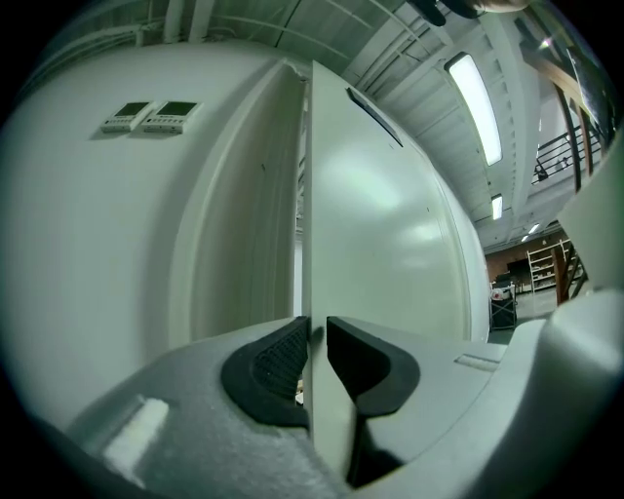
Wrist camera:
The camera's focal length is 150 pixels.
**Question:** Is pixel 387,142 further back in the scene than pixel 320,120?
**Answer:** yes

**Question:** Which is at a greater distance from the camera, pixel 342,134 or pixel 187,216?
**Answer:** pixel 342,134

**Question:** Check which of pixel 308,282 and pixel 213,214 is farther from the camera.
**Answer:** pixel 213,214

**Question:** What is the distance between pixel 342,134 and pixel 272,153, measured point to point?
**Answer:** 11.0 cm

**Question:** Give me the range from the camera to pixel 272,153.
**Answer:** 20.0 cm

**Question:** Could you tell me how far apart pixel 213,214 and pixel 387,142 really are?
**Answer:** 43.8 cm

